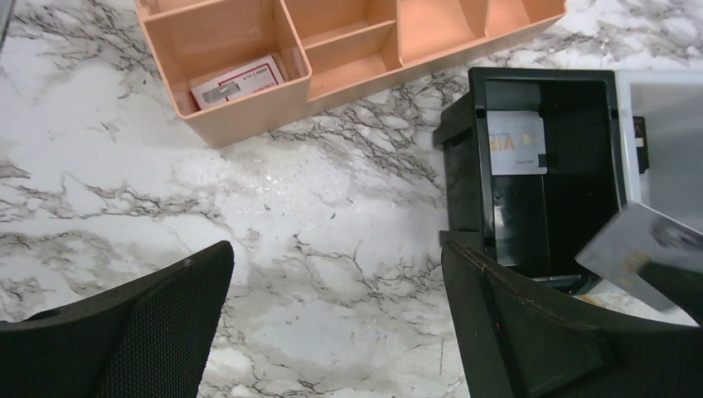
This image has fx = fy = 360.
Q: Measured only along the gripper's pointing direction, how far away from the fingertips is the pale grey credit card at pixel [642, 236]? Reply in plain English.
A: 2.0 cm or so.
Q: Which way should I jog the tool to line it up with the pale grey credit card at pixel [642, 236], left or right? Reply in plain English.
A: Right!
